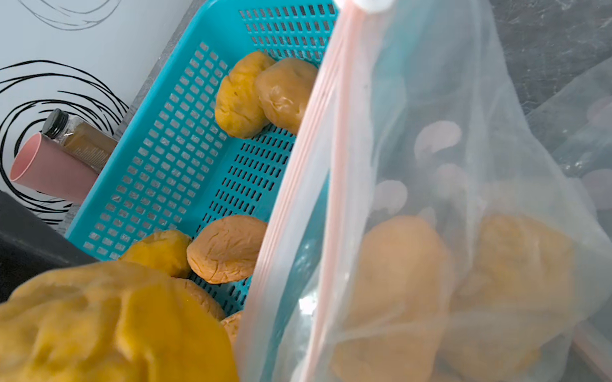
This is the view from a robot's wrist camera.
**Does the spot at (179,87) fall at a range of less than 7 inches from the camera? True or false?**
false

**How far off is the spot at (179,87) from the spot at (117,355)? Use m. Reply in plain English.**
The 3D distance between the spot at (117,355) and the spot at (179,87) comes to 0.344 meters.

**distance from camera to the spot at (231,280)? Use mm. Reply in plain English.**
The depth of the spot at (231,280) is 290 millimeters.

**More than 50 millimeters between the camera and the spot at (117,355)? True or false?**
true

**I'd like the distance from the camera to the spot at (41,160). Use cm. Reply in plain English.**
In this image, the depth of the spot at (41,160) is roughly 46.6 centimeters.

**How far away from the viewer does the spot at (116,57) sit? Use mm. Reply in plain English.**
From the lens, the spot at (116,57) is about 637 millimeters away.

